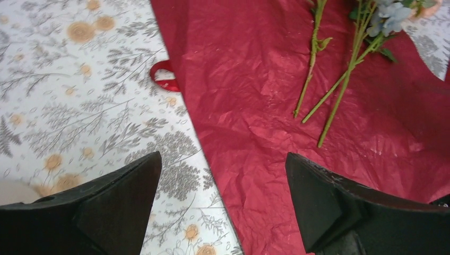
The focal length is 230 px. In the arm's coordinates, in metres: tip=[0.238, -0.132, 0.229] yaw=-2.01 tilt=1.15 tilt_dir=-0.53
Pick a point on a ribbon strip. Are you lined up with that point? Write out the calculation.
Ribbon strip: at (169, 84)
Going straight down, the gripper lands at: (195, 177)
Offset right in the image ≈ -0.050 m
Offset up in the image ≈ 0.148 m
Image right, in the arm's axes = (cos(yaw), sin(yaw)) = (cos(-2.01), sin(-2.01)) = (-0.425, -0.905)
Image up, in the arm's axes = (-sin(yaw), cos(yaw)) = (0.905, -0.425)
Move = offset right × image right + offset up × image up = -0.050 × (-0.425, -0.905) + 0.148 × (0.905, -0.425) = (0.155, -0.018) m
Goal = tip + move = (0.238, -0.132) + (0.155, -0.018) = (0.393, -0.150) m
Distance to move = √(0.155² + (-0.018)²) = 0.156 m
Lined up (within 0.02 m)? 0.156 ≥ 0.02, so no
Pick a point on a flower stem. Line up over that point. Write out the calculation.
Flower stem: at (316, 48)
Going straight down, the gripper lands at: (195, 177)
Offset right in the image ≈ 0.222 m
Offset up in the image ≈ 0.250 m
Image right, in the arm's axes = (cos(yaw), sin(yaw)) = (cos(-2.01), sin(-2.01)) = (-0.425, -0.905)
Image up, in the arm's axes = (-sin(yaw), cos(yaw)) = (0.905, -0.425)
Move = offset right × image right + offset up × image up = 0.222 × (-0.425, -0.905) + 0.250 × (0.905, -0.425) = (0.132, -0.307) m
Goal = tip + move = (0.238, -0.132) + (0.132, -0.307) = (0.370, -0.439) m
Distance to move = √(0.132² + (-0.307)²) = 0.334 m
Lined up already (within 0.02 m)? 0.334 ≥ 0.02, so no
